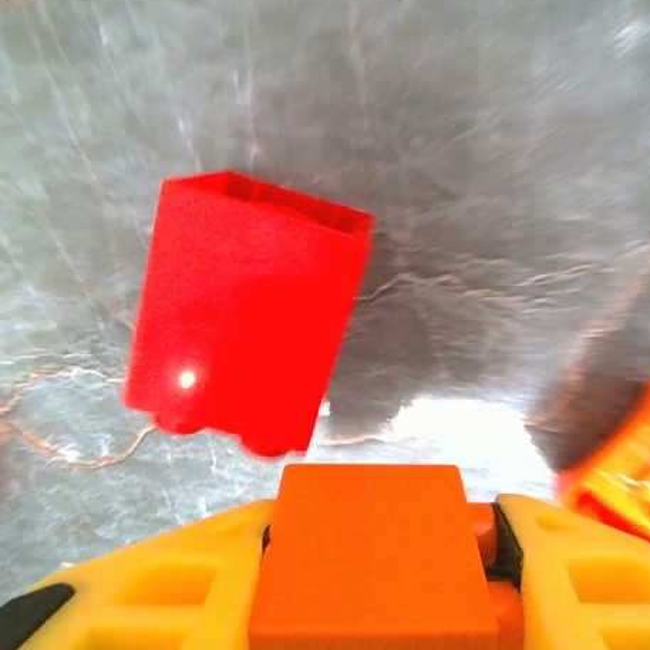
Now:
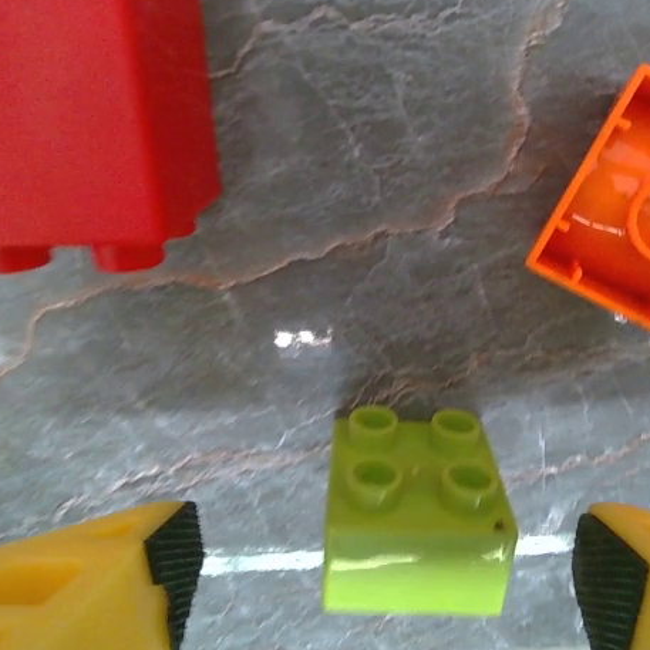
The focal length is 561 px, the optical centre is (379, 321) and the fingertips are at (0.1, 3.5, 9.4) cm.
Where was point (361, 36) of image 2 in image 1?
[471, 300]
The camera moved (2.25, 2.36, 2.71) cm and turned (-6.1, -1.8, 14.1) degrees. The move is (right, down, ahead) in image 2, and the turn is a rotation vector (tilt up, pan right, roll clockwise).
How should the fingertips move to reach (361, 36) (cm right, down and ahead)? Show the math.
In image 1: (471, 300)
Lens distortion: small
Corrected for the turn = (471, 300) rotated by (6.1, 1.8, -14.1) degrees = (475, 216)
Parallax in y = 216 − 36 = 180 px
Pixels from centre = 216 − 321 = -105 px
Depth = (focal length × move down − pixels from centre × move ahead) ÷ parallax = (561 × 2.36 − (-105) × 2.71) ÷ 180 = (1323.96 − (-284.55)) ÷ 180 = 1608.51 ÷ 180 = 8.9 cm
Right of the camera = (x − centre x) × depth ÷ focal length = (361 − 379) × 8.9 ÷ 561 = -0.3 cm
Down from the camera = (y − centre y) × depth ÷ focal length = (36 − 321) × 8.9 ÷ 561 = -4.5 cm
Offset = (right, down, depth) − fingertips = (-0.3, -4.5, 8.9) − (0.1, 3.5, 9.4) = (-0.4, -8.0, -0.5) cm
Between the fingers? no
